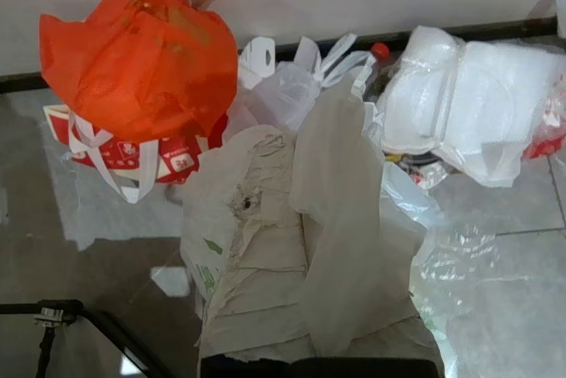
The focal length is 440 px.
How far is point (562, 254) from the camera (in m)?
0.73
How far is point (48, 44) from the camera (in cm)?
50.9
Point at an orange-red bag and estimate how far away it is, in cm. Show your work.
Pixel: (137, 62)
Opposite edges: (41, 67), (236, 49)
Size in the image = sqrt((236 - 41)**2 + (67 - 49)**2) = 196 px
Actual size ~ 23.7 cm
Distance from the camera = focal length * actual size / size in the image = 440 * 23.7 / 196 = 53.2 cm
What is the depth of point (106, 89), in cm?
50.7
